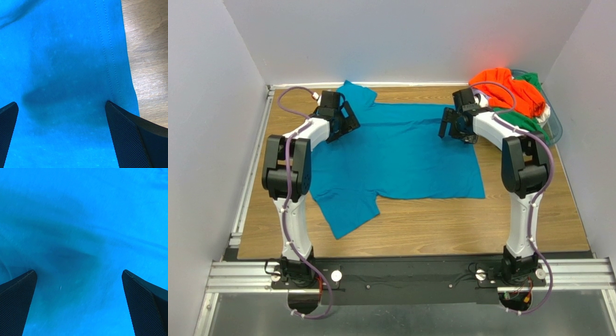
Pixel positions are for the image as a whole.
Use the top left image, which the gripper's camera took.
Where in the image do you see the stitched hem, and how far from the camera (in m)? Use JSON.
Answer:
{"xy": [109, 59], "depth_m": 0.141}

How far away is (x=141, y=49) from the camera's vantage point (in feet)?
0.455

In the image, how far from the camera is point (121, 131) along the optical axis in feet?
0.363

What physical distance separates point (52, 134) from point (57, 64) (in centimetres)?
8.0

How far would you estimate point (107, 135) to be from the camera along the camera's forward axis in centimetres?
16.5

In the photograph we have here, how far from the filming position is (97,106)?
155 millimetres

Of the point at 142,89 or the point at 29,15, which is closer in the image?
the point at 29,15

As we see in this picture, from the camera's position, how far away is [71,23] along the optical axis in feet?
0.426

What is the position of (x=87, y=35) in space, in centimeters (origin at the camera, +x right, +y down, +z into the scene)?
(0.3, -4.2, 13.3)

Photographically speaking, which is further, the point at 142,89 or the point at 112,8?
the point at 142,89

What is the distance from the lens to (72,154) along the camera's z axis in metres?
0.176

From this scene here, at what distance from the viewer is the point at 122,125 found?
10.8cm

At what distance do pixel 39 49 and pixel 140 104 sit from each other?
0.111 m

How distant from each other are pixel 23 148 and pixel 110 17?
0.171m

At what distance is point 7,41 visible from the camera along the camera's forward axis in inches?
5.36

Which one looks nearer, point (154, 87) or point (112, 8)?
point (112, 8)

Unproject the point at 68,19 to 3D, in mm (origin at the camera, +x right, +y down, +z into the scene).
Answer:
(-13, -55, 129)

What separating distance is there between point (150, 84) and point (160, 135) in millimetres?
88
